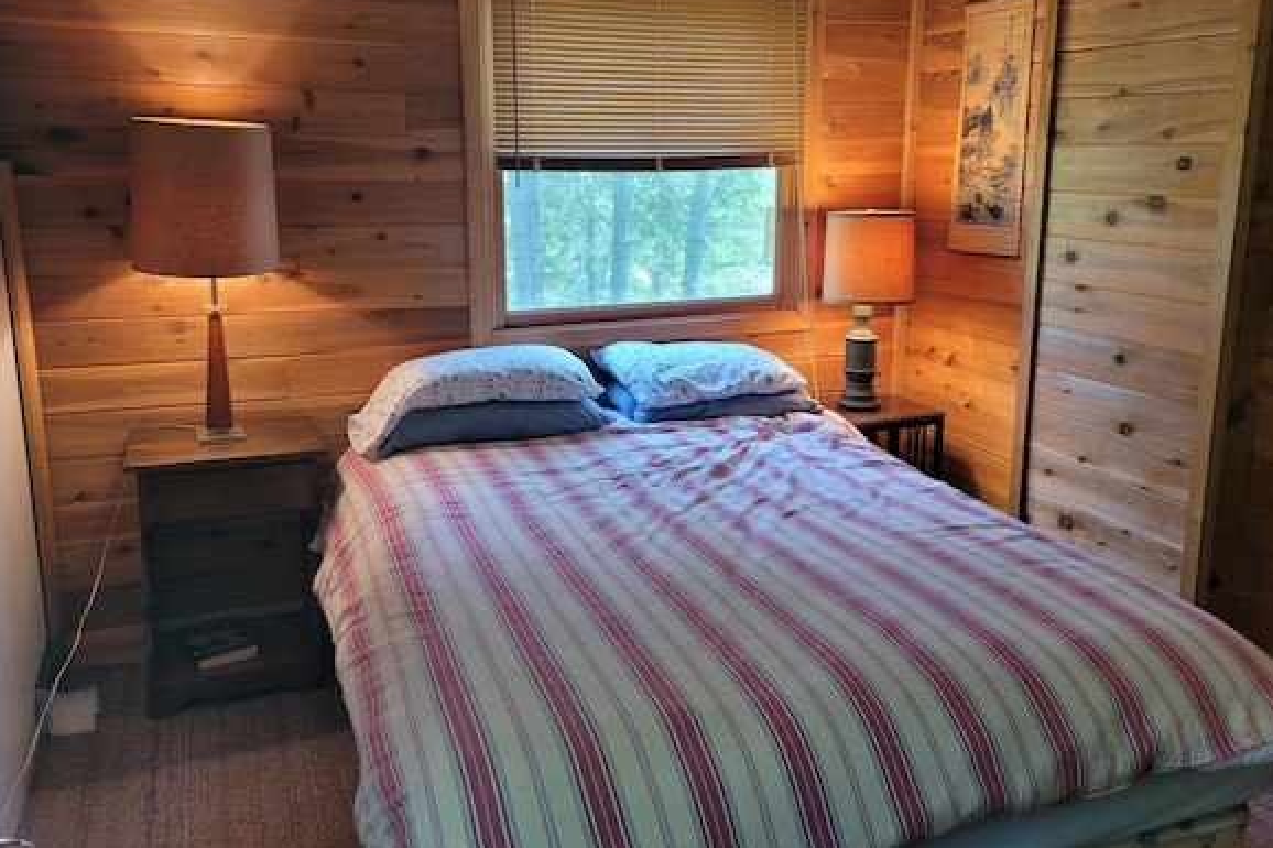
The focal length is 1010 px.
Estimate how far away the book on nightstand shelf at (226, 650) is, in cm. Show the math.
Endpoints: (189, 655), (253, 638)
Real size ≈ 17.8 cm
Size in the image = √((253 − 189)² + (655 − 638)²) = 66 px
Depth = focal length × real size / size in the image = 1010 × 17.8 / 66 = 272.4 cm
